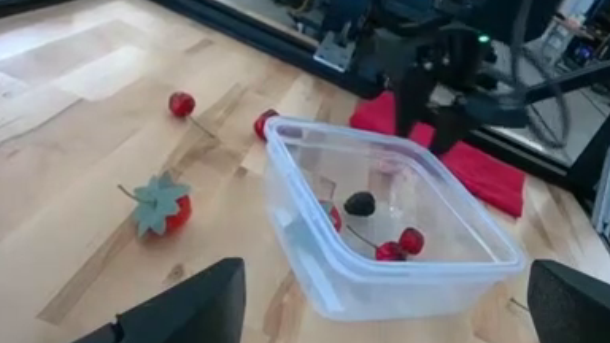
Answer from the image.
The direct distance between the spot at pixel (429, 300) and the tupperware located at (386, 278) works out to 7.4 cm.
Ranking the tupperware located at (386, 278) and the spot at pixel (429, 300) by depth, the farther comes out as the spot at pixel (429, 300).
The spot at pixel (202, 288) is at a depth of 8.9 cm.
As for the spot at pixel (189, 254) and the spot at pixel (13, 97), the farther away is the spot at pixel (13, 97).
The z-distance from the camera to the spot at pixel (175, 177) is 40.9 cm.
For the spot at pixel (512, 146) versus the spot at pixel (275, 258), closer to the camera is the spot at pixel (275, 258).
